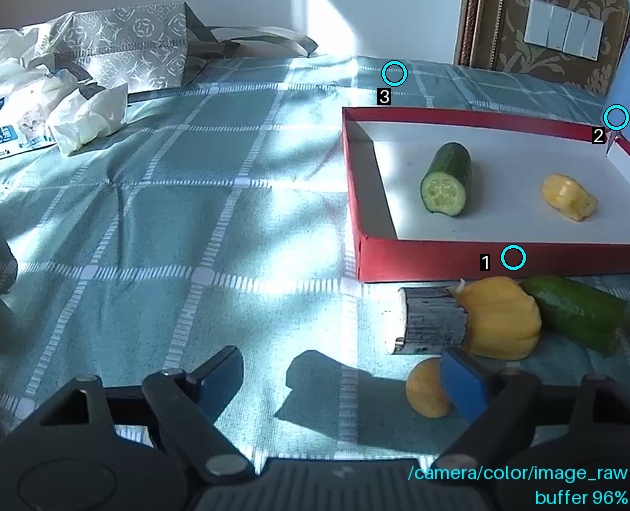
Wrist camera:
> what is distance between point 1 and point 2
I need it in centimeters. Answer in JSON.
{"value_cm": 42.4}
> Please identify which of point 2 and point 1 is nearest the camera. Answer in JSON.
{"value": "point 1"}
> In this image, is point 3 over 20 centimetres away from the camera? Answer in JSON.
{"value": true}
